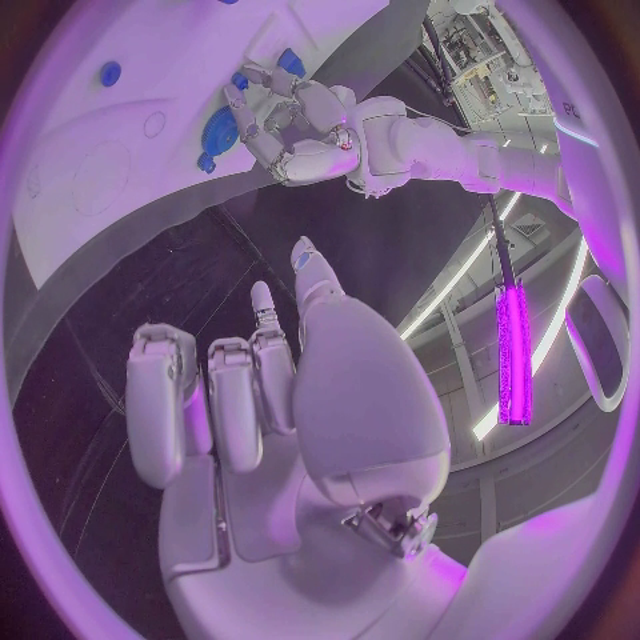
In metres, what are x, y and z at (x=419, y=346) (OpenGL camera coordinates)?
(1.746, -0.361, -2.671)

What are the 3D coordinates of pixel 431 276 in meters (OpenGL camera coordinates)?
(0.810, 0.233, -1.074)

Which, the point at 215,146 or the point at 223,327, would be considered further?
the point at 223,327

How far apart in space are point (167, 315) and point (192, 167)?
0.569 m

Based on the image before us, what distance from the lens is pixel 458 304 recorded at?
254.7 cm

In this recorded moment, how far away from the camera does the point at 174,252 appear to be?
1.979ft

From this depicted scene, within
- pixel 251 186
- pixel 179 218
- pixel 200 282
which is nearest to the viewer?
pixel 179 218

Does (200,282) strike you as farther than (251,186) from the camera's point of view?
Yes

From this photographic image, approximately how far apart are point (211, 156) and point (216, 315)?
24.80 inches

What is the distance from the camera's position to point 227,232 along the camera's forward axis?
2.750 ft

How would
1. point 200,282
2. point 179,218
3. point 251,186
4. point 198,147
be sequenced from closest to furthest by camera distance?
point 198,147
point 179,218
point 251,186
point 200,282

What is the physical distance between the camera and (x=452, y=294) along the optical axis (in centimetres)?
253.5

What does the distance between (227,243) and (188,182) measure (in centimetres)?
70.5

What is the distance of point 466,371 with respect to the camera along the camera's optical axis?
1.681 meters

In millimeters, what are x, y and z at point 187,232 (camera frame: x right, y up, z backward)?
(-573, 312, -660)

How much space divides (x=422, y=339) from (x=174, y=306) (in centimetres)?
313.6

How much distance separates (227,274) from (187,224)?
0.273m

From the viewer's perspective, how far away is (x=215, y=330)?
0.701 metres

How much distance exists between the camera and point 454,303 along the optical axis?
2.437 metres

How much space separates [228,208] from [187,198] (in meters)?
0.720

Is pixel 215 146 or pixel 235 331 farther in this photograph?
pixel 235 331

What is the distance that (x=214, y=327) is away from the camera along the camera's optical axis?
69.9 centimetres

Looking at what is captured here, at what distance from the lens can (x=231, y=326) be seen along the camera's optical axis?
2.514 ft
